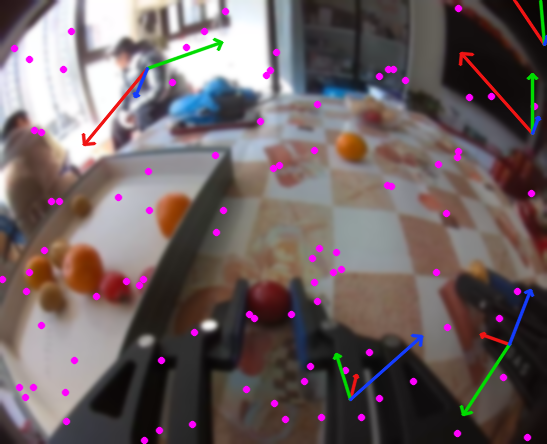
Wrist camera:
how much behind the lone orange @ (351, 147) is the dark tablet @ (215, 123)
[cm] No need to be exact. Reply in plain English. 10 centimeters behind.
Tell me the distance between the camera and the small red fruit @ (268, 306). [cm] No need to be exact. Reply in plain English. I'd estimate 10 centimeters.
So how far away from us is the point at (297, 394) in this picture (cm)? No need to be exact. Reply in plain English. 8 centimeters or so.
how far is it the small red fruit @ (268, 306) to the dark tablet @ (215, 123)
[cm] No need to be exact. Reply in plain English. Around 32 centimeters.
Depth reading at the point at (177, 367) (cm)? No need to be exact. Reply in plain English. Somewhere near 5 centimeters.
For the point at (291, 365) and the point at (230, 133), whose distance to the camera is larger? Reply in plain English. My answer is the point at (230, 133).
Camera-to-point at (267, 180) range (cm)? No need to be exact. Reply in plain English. I'd say 20 centimeters.
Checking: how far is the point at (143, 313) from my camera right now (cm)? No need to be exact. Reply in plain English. That's 9 centimeters.
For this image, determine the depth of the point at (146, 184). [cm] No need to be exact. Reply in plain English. Its depth is about 21 centimeters.
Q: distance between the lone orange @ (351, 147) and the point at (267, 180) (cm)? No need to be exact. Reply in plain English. My estimate is 11 centimeters.
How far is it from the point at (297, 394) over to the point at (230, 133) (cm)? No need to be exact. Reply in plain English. Roughly 33 centimeters in a straight line.
